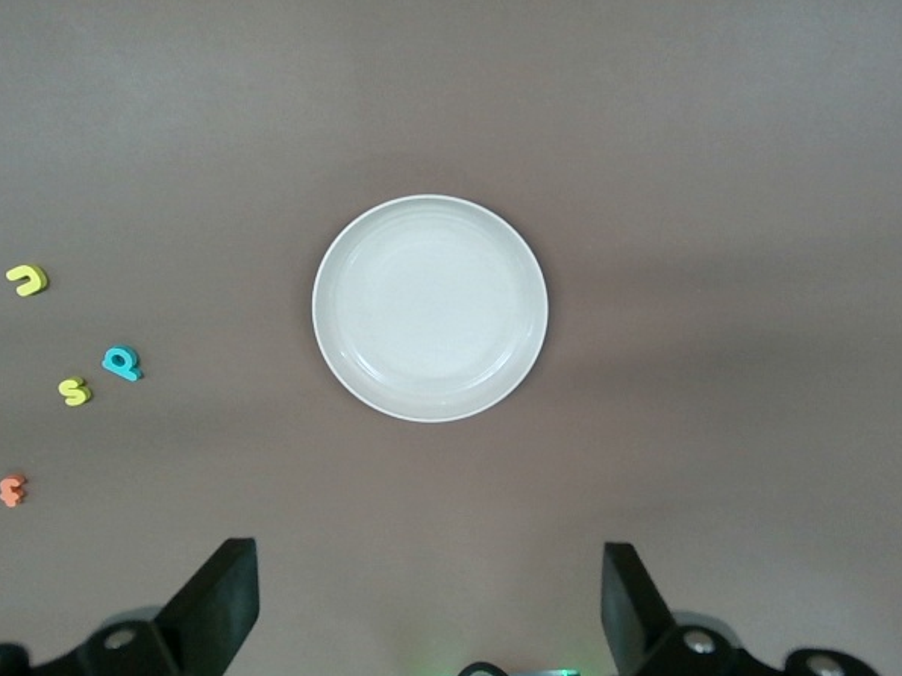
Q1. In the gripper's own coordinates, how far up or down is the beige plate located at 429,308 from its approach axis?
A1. You'd move 4.8 centimeters up.

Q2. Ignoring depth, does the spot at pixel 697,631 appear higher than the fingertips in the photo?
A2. No.

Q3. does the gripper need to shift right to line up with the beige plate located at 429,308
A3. no

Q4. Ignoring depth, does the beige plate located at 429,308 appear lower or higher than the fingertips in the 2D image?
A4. The beige plate located at 429,308 is higher in the 2D image.

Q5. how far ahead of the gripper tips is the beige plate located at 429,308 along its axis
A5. Around 35.9 centimeters forward.

